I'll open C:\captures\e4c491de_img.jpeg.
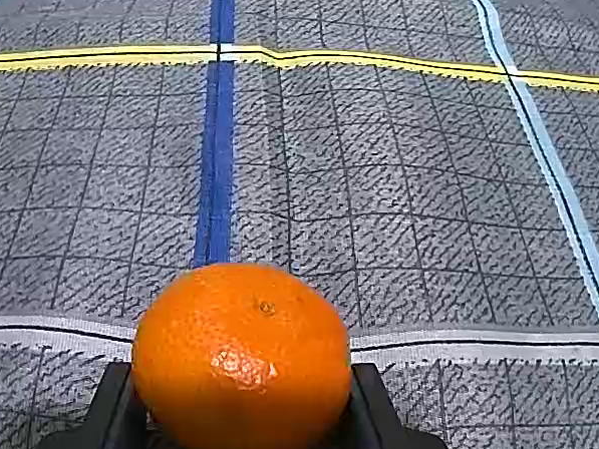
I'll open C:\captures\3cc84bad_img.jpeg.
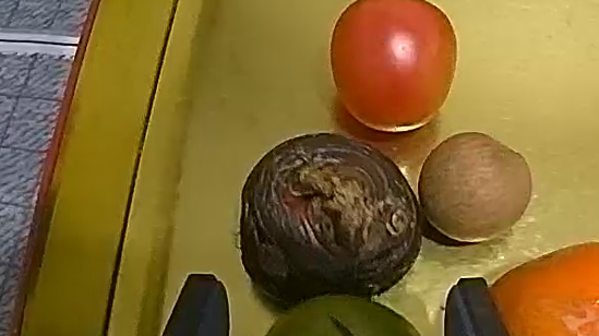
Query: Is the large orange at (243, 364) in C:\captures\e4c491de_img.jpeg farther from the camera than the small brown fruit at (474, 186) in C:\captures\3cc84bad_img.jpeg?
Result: no
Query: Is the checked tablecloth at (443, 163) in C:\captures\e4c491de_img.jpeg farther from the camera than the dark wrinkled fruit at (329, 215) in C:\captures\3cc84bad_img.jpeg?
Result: yes
